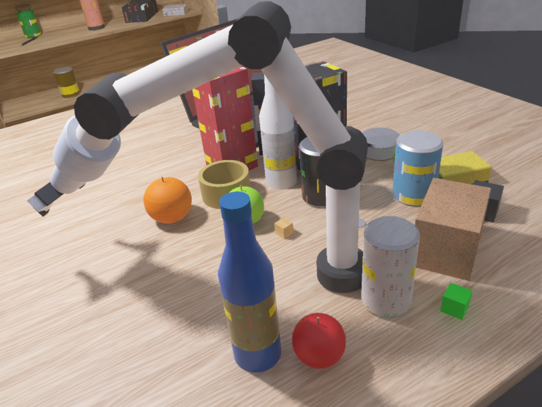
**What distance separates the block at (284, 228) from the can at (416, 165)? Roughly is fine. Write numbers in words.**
Twenty-four centimetres

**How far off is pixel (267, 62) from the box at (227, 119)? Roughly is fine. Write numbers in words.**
Thirty-eight centimetres

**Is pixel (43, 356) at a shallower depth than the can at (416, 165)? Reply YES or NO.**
YES

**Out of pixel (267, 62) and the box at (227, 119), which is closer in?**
Pixel (267, 62)

